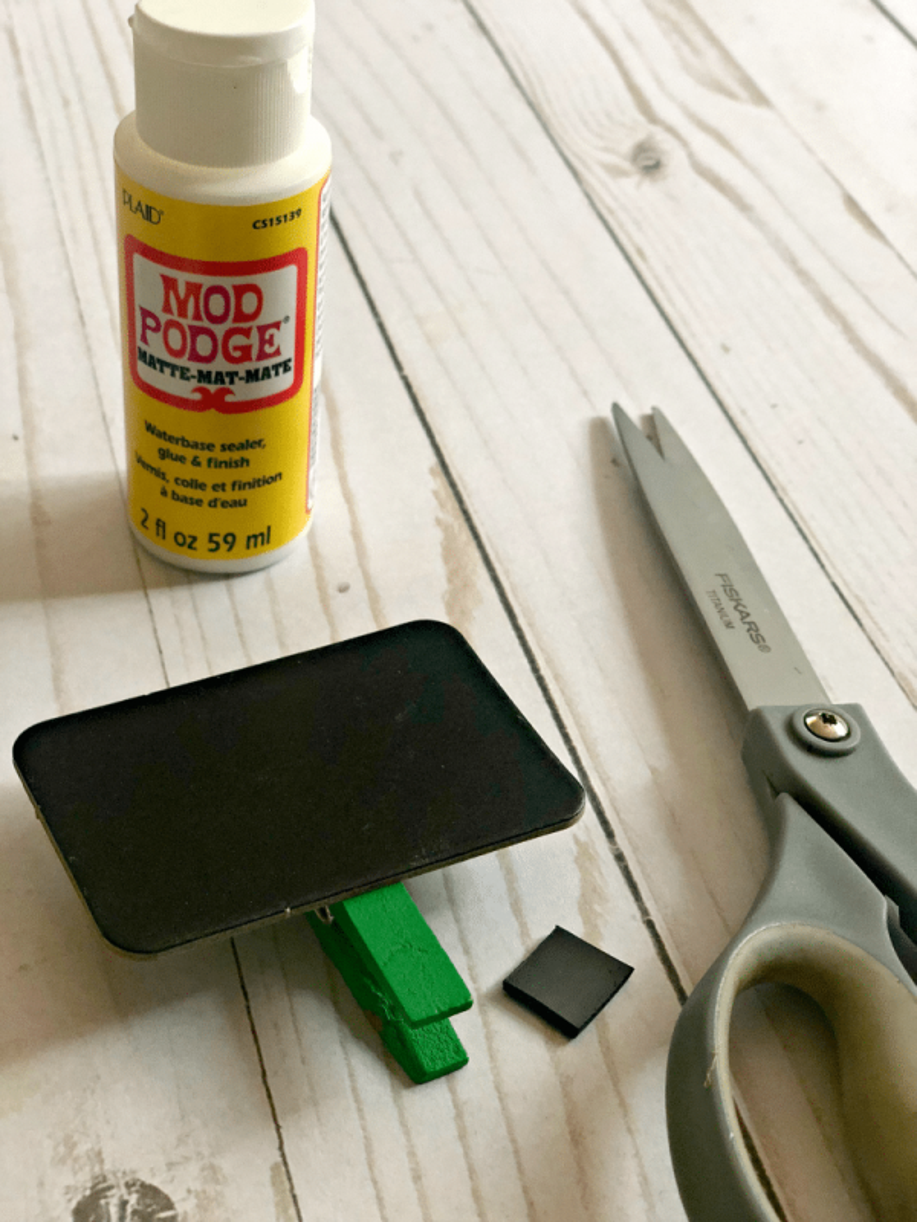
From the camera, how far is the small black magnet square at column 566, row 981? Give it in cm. 30.6cm.
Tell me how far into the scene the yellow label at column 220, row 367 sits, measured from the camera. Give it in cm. 33.3cm.
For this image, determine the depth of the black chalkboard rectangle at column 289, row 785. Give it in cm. 30.9cm.
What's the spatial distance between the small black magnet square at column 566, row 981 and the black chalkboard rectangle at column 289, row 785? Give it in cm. 5.2cm.
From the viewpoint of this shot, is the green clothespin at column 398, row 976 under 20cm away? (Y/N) N.
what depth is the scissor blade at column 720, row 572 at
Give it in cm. 36.0cm.
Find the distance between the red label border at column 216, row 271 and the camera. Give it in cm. 32.2cm.
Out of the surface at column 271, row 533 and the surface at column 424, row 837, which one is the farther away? The surface at column 271, row 533.
